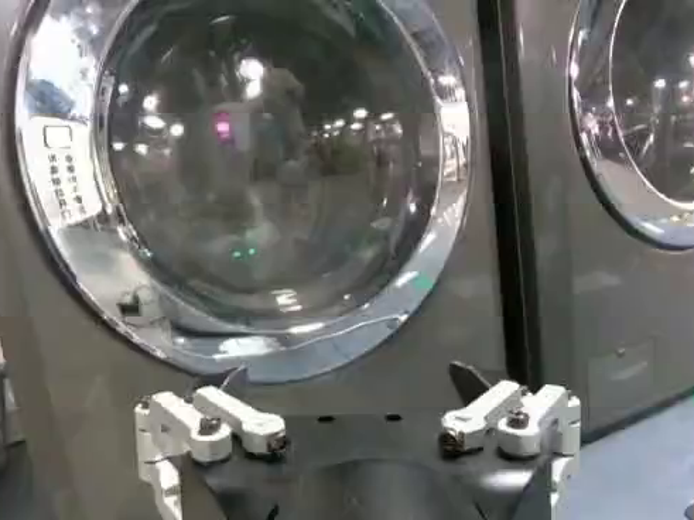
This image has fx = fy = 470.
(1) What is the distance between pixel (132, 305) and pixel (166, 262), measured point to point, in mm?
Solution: 72
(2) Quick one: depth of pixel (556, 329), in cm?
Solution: 76.8
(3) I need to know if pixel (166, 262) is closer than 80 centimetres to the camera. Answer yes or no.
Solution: yes
